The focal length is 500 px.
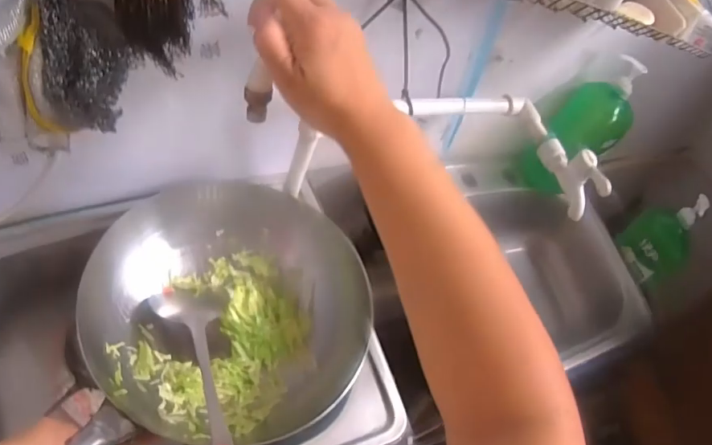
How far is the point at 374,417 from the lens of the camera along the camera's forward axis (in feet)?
1.730

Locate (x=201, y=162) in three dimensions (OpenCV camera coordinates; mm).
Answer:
(-201, -81, 628)

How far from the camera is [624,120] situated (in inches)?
28.34

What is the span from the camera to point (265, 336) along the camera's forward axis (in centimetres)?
57.3

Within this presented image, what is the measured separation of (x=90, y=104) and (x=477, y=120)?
0.607 metres

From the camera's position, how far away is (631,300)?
0.783m

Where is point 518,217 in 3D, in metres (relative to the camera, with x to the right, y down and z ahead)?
(0.292, -0.013, 0.852)

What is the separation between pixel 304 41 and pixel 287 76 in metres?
0.024

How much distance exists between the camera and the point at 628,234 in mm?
849

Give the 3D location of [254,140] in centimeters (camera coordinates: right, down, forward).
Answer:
(-12.8, -10.6, 62.4)

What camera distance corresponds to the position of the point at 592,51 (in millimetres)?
677

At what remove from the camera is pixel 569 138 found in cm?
76.6

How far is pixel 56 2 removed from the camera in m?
0.310

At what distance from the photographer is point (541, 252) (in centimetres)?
86.2
